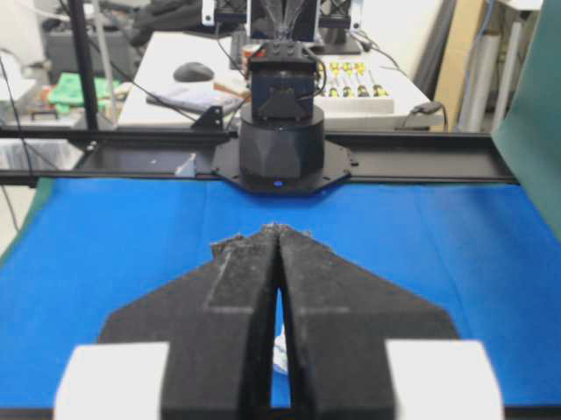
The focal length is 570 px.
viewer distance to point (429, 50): 97 inches
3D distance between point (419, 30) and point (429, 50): 4 inches
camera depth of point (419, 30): 94 inches
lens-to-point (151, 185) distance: 30 inches
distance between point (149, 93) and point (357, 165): 20 inches
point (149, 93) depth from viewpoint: 45 inches
